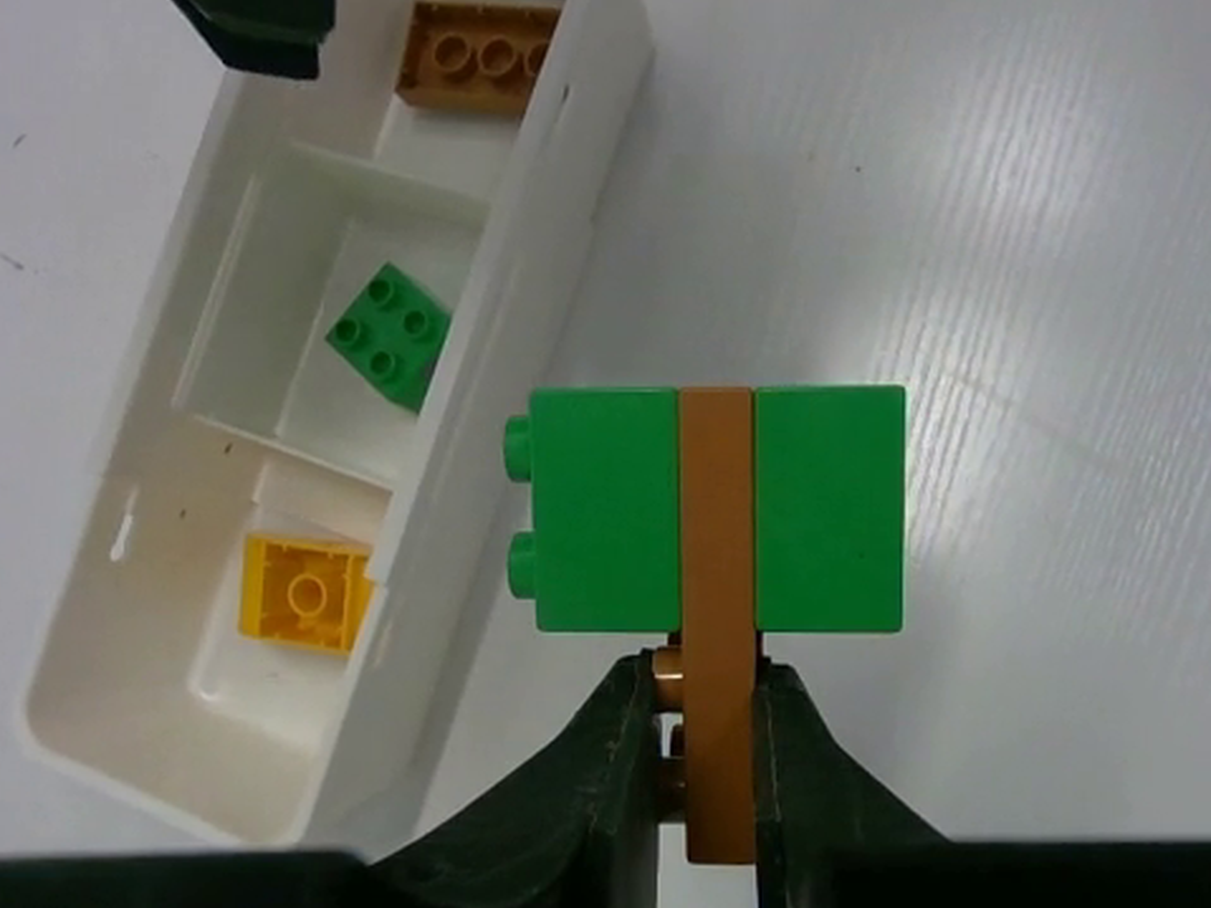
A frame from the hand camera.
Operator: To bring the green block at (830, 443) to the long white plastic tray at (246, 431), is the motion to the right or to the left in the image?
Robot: left
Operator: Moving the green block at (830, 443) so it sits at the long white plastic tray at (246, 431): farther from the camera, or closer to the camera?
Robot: farther
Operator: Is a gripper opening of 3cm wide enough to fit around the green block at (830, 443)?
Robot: yes
